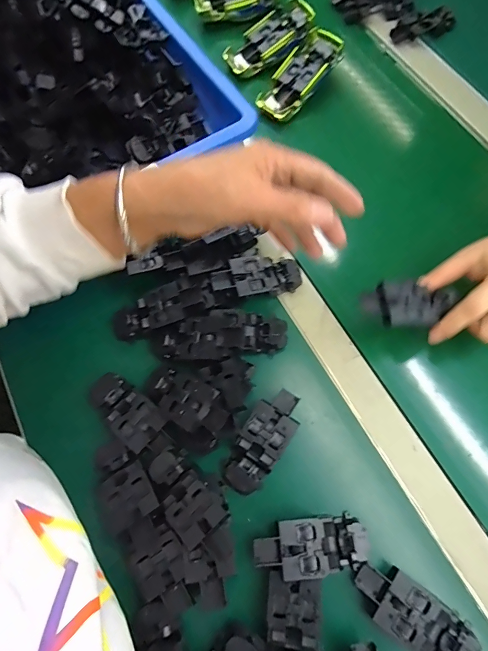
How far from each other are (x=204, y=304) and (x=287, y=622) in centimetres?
28.3

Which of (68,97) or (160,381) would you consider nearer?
(160,381)

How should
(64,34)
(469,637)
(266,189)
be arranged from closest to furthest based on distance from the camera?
1. (266,189)
2. (469,637)
3. (64,34)

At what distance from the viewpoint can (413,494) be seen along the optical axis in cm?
34.4

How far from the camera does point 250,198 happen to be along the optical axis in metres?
0.24

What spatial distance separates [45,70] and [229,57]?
253mm

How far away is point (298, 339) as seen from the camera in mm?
388

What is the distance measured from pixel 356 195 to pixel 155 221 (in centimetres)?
15.2

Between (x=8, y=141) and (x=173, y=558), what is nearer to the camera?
(x=173, y=558)

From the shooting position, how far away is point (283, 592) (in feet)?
1.00

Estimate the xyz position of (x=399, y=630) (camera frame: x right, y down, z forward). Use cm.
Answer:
(12.2, 24.0, 28.9)

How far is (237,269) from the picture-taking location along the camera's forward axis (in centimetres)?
38.8

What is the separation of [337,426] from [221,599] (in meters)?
0.18

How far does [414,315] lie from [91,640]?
33.3 centimetres

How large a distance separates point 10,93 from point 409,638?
2.152 feet

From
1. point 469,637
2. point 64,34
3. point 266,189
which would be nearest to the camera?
point 266,189

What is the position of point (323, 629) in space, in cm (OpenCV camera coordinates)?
(6.7, 25.5, 30.9)

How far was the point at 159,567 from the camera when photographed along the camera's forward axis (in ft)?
1.02

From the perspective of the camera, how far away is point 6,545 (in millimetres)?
211

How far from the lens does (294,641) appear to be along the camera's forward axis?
28.6 cm

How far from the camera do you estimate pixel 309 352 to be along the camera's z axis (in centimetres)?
38.7

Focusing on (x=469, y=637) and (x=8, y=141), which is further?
(x=8, y=141)

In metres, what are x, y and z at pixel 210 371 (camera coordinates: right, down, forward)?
(-0.032, 0.043, 0.350)
